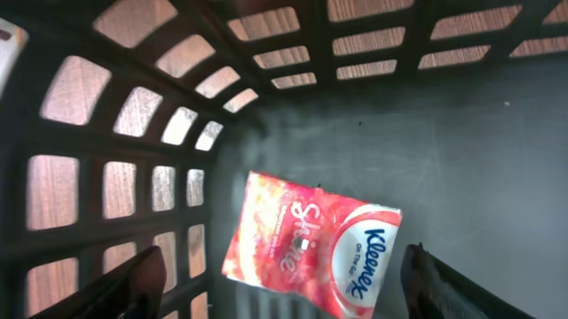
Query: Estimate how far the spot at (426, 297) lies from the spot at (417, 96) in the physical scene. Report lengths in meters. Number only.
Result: 0.10
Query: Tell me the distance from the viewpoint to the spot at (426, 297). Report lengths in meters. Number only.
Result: 0.08
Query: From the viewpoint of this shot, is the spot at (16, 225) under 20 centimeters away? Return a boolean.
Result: true
